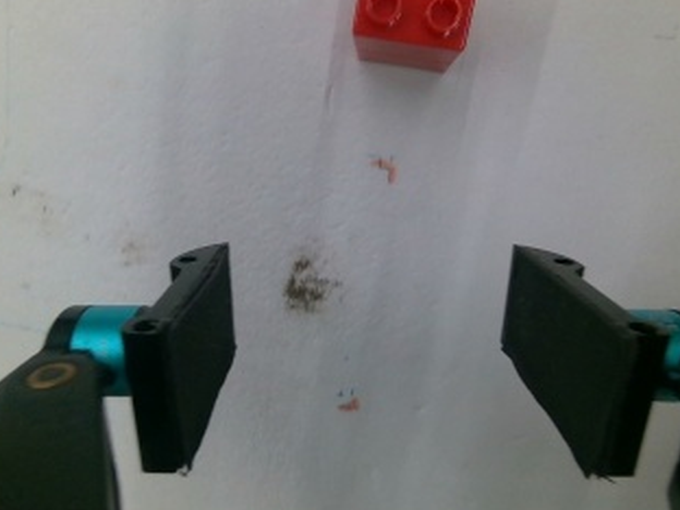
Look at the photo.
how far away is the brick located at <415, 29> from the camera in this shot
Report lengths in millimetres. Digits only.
133

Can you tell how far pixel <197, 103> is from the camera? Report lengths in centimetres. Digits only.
17.9

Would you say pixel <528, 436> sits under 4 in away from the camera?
nope

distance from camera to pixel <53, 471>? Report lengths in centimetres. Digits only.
5.1

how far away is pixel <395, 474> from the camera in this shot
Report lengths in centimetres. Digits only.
20.1

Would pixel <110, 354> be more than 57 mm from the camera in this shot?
yep

